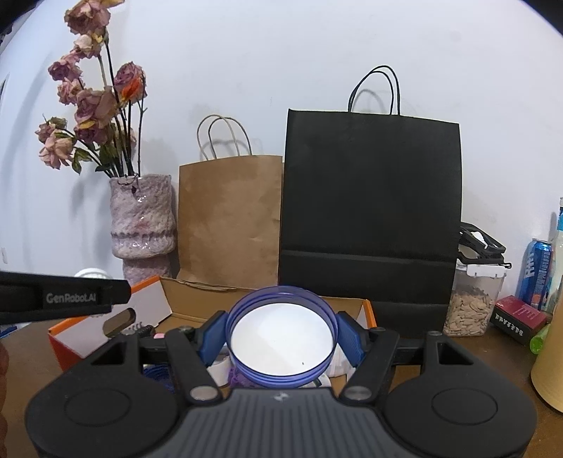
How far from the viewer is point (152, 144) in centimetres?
49.6

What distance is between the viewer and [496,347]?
0.974 ft

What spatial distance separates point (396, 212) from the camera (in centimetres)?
32.4

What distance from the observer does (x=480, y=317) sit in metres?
0.33

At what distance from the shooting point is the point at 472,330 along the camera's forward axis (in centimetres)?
33.7

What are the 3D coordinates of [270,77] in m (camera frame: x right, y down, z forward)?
(-0.023, -0.338, 0.417)

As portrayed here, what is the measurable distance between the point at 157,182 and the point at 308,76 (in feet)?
1.11

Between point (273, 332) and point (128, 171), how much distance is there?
0.41 metres

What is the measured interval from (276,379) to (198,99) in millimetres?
536

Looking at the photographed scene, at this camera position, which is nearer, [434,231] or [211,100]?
[434,231]

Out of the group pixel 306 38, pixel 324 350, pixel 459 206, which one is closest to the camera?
pixel 324 350

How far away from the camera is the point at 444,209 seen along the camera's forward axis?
0.999 feet

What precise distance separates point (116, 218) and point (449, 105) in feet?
2.14

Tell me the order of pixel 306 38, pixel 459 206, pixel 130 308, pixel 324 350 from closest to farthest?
pixel 324 350, pixel 459 206, pixel 130 308, pixel 306 38

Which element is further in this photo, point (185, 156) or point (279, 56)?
point (185, 156)

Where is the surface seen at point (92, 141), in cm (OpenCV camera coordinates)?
(-31.8, -18.9, 32.1)

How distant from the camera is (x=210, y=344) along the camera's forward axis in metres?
0.11

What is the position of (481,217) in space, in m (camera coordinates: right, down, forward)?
(0.385, -0.071, 0.394)

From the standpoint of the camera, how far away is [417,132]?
297 millimetres

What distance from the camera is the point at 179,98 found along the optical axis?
1.514ft

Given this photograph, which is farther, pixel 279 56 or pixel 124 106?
pixel 279 56

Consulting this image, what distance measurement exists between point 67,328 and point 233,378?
0.670 ft

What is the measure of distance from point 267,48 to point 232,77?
94mm
